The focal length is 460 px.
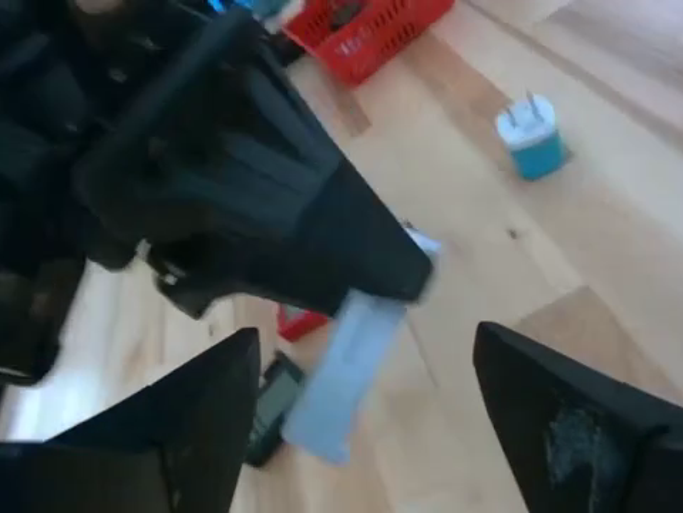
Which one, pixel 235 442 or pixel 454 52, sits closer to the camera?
pixel 235 442

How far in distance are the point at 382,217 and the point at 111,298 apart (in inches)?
17.69

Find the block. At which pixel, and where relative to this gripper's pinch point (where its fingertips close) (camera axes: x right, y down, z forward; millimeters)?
(349, 374), offset (-5, 12, 15)

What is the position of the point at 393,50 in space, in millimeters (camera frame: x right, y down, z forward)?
(49, -194, 436)

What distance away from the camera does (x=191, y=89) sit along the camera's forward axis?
9.9 cm

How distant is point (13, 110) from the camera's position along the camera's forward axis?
4.52 inches

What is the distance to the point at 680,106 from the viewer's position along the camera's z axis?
0.253 metres

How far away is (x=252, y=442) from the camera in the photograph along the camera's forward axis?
0.266m

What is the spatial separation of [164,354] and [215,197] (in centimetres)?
31.3

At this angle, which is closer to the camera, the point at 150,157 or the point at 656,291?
the point at 150,157

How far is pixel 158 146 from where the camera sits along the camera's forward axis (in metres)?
0.099

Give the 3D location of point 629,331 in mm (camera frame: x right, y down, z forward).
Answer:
(128, 33, 206)

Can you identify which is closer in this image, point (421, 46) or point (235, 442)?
point (235, 442)

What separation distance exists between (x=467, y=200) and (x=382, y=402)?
0.451 ft

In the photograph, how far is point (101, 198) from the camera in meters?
0.092

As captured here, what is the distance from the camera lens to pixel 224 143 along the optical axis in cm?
11.4

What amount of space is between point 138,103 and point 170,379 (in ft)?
0.191

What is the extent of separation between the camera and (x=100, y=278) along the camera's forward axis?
525 mm
